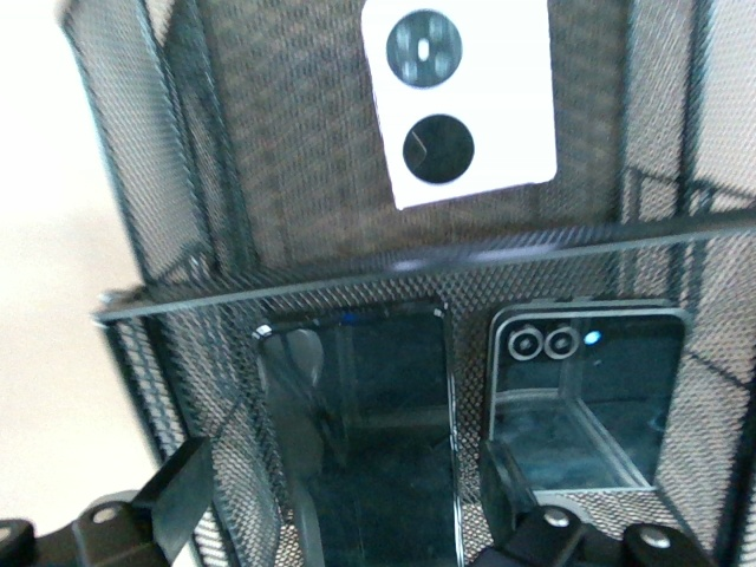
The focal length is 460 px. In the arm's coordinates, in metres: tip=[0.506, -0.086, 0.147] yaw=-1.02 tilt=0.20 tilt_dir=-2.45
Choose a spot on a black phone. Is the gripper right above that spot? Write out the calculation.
Black phone: at (358, 380)
Going straight down, the gripper lands at: (352, 411)
Error right in the picture ≈ 0.003 m
Error up in the picture ≈ 0.016 m
Picture right, in the arm's axes = (cos(yaw), sin(yaw)) = (cos(-1.02), sin(-1.02)) = (0.523, -0.852)
Picture up, in the arm's axes = (-sin(yaw), cos(yaw)) = (0.852, 0.523)
Move = error right · picture right + error up · picture up = 0.003 · (0.523, -0.852) + 0.016 · (0.852, 0.523) = (0.015, 0.006) m
Goal = tip + move = (0.506, -0.086) + (0.015, 0.006) = (0.521, -0.080) m
Distance to move = √(0.015² + 0.006²) = 0.016 m
Lined up (within 0.02 m)? 0.016 < 0.02, so yes
